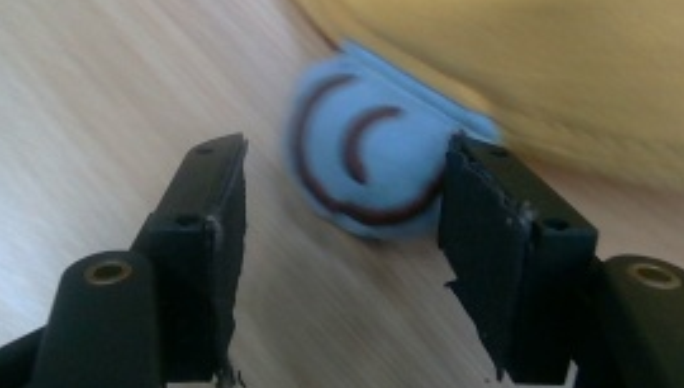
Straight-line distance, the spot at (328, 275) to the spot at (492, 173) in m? 0.050 metres.
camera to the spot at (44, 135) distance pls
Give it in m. 0.123 metres.
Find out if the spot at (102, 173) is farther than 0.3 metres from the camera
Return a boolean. False
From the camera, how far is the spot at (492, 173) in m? 0.087 metres.
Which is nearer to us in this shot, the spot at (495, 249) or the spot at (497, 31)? The spot at (495, 249).
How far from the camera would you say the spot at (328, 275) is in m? 0.124 metres.
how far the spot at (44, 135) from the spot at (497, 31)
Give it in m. 0.112 metres.
